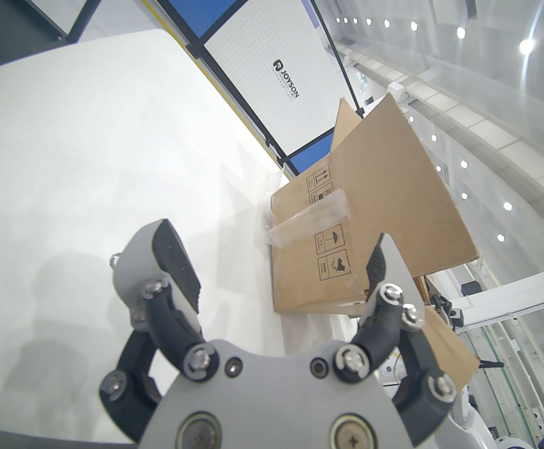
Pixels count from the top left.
Compute the depth of the surface at (324,137) in camera coordinates. Report lengths in cm. Reply in plain English.
Depth: 249.0 centimeters.
Is the surface at (109,52) nearer the camera than the surface at (75,224) is? Answer yes or no.
No
So how far is the surface at (168,159) from the surface at (79,78)? Report lengths in cm. Reply in plain English.
About 12.2 centimeters, straight-line.
